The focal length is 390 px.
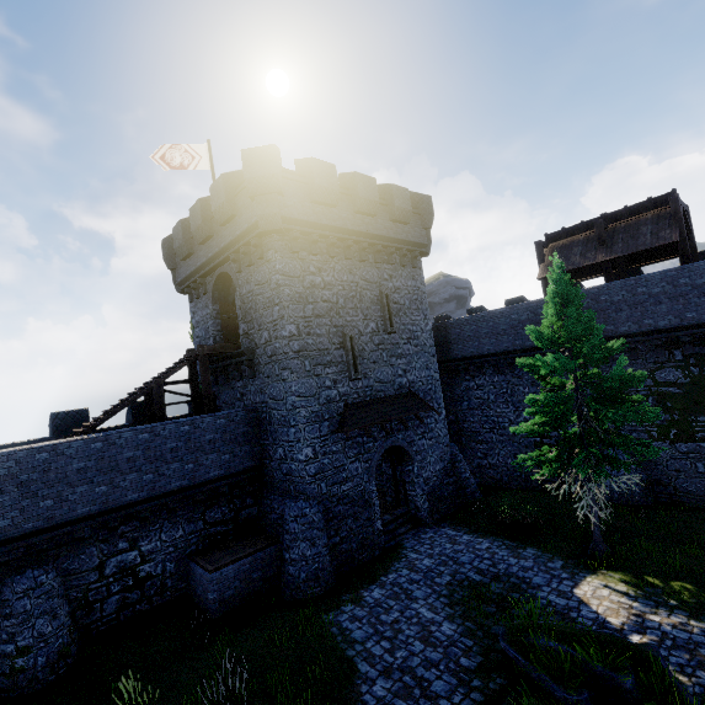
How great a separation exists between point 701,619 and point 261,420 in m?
15.3

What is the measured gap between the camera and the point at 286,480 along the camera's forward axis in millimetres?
16303

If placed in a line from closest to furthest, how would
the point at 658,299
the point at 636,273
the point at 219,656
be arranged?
the point at 219,656 → the point at 658,299 → the point at 636,273

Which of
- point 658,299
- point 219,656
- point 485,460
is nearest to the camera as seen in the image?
point 219,656

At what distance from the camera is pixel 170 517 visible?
49.3 ft

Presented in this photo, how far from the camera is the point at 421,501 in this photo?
764 inches

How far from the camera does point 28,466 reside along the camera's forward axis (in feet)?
39.9

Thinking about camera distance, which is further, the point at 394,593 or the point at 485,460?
the point at 485,460

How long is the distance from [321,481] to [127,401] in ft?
27.0

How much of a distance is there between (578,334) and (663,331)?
7.54 m

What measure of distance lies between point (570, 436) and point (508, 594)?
5.66 metres

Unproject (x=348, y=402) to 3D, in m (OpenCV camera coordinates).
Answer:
(-0.18, 2.20, 17.33)

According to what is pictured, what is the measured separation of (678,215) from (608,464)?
1205cm

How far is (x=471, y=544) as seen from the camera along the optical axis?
16.2 meters

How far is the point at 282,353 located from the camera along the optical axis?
1589 cm

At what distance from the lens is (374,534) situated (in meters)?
17.0

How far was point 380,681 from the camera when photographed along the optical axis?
9657 millimetres

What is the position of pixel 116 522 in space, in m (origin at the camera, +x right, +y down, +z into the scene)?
(-8.29, 5.94, 13.66)

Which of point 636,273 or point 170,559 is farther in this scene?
point 636,273

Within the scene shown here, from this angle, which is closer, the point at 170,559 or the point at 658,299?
the point at 170,559

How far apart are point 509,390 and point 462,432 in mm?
4520

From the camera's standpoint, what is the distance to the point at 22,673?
10.9 m

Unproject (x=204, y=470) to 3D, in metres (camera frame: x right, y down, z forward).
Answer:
(-5.98, 4.75, 15.79)
